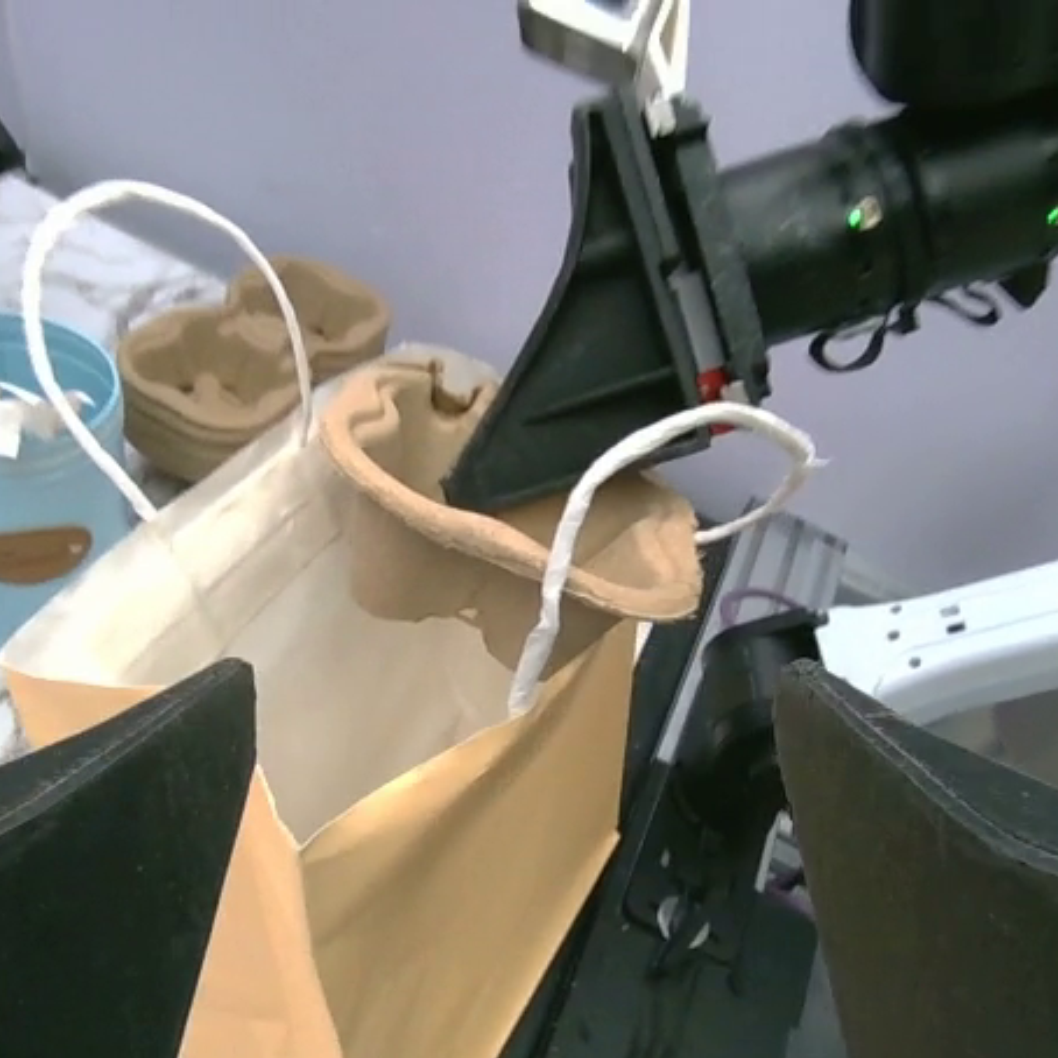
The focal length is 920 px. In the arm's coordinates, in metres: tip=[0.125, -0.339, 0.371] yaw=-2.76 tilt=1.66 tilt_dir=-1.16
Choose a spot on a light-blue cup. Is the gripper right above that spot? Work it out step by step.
Light-blue cup: pixel (5, 530)
Where the gripper would land: below the picture
Gap right in the picture: about -0.196 m
Gap up in the picture: about 0.228 m
Picture right, in the arm's axes = (cos(yaw), sin(yaw)) = (cos(-2.76), sin(-2.76)) = (-0.928, -0.372)
Picture up, in the arm's axes = (-sin(yaw), cos(yaw)) = (0.372, -0.928)
Move = gap right * picture right + gap up * picture up = -0.196 * (-0.928, -0.372) + 0.228 * (0.372, -0.928) = (0.267, -0.139) m
Goal = tip + move = (0.125, -0.339) + (0.267, -0.139) = (0.392, -0.478) m
Length of the move = sqrt(0.267^2 + (-0.139)^2) = 0.301 m
Lined up (within 0.02 m)? 0.301 >= 0.02, so no
